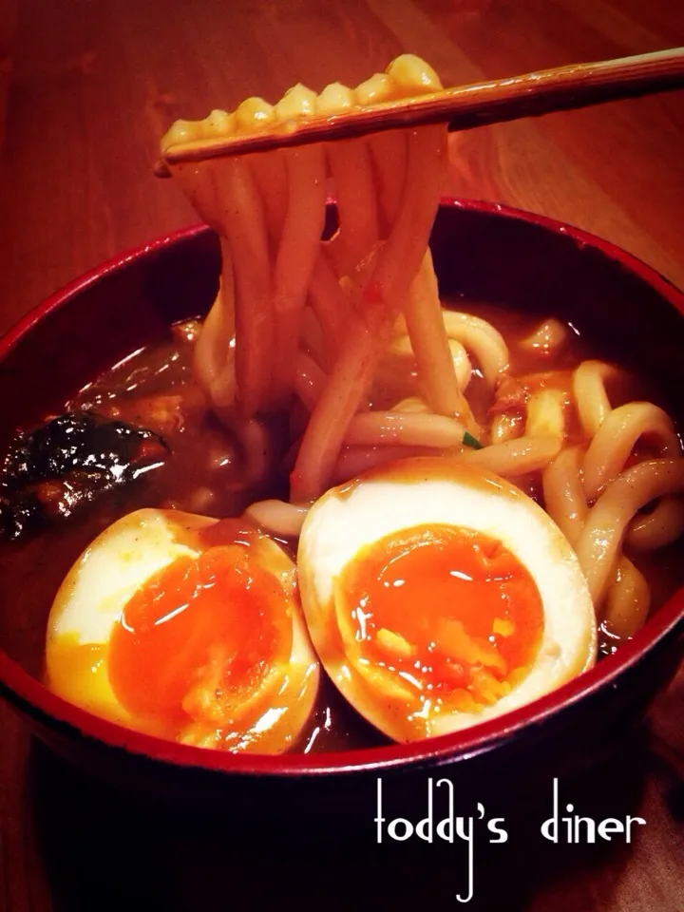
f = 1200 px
[request] what depth is the egg white at pixel (451, 508) at
Report lengths in cm. Answer in a sentence.
[reply] The distance from the camera to the egg white at pixel (451, 508) is 20.2cm.
[request] Camera-to-point (503, 495) range, in cm? Tell me briefly.
[reply] The scene depth at point (503, 495) is 20.3cm.
[request] depth from camera for the soft boiled egg at pixel (440, 597)
Report lengths in cm. Answer in a sentence.
[reply] From the viewpoint of this photo, the soft boiled egg at pixel (440, 597) is 19.2cm away.
